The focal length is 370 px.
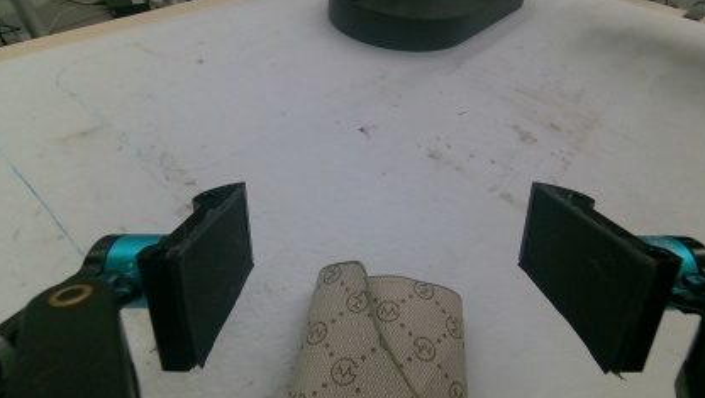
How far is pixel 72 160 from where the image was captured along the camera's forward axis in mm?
214

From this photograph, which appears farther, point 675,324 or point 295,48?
point 295,48

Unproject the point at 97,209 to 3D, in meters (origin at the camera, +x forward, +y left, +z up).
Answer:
(0.190, 0.132, -0.005)

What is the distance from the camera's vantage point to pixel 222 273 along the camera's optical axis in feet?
0.282

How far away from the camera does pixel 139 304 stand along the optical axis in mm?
75

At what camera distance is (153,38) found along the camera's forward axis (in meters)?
0.326

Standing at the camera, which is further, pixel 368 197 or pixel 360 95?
pixel 360 95

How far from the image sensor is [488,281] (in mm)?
178

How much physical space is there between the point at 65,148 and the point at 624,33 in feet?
1.815

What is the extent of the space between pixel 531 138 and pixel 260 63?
222 millimetres

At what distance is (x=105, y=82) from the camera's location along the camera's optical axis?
0.894 ft

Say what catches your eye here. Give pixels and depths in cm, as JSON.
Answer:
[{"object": "patterned cloth", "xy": [380, 341], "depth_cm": 12.2}]

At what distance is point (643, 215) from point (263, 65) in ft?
0.953

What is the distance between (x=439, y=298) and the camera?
0.472ft

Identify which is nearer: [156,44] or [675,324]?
[675,324]

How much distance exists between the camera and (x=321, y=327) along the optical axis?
0.131m

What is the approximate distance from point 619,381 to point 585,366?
0.53 inches

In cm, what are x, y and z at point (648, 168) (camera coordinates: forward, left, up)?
(24.9, -20.2, 2.1)
